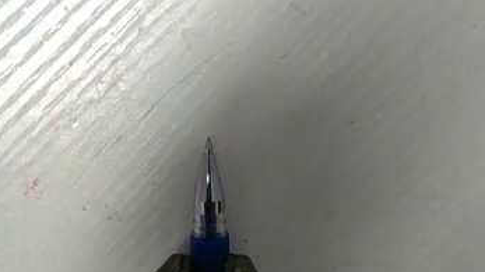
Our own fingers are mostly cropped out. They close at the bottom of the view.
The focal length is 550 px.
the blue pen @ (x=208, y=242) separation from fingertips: 0.4 in
